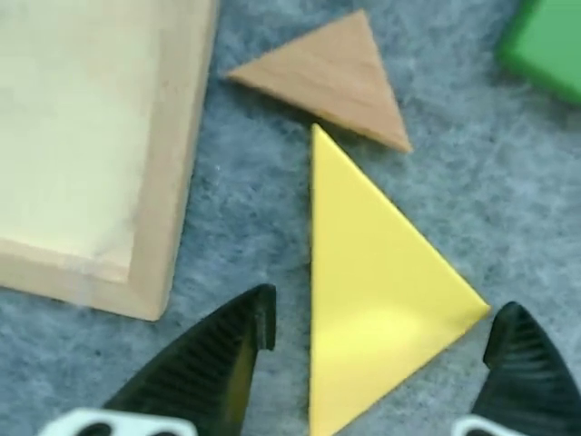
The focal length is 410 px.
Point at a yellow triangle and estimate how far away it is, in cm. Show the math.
Location: (362, 263)
Opposite edges: (312, 280), (466, 281)
Span in pixels = √((466 - 312)² + (281 - 280)²) = 154 px
Physical span ≈ 4.2 cm
Distance = focal length · physical span / span in pixels = 410 · 4.2 / 154 = 11.2 cm
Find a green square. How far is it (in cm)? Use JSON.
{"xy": [544, 46], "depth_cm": 9.3}
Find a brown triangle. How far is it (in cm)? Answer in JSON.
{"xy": [331, 76], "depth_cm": 9.5}
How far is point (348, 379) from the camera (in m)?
0.119
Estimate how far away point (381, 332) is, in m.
0.115
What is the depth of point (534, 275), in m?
0.118
